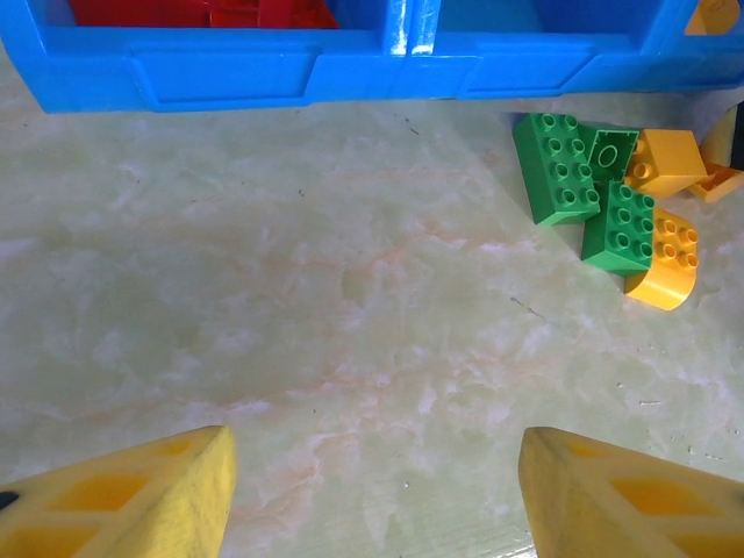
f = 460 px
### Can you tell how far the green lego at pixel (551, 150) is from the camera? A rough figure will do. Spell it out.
Twenty-six centimetres.

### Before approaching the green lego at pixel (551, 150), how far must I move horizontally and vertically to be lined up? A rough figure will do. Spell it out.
Right by ten centimetres / up by one centimetre.

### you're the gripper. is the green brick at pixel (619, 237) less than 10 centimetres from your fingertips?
No.

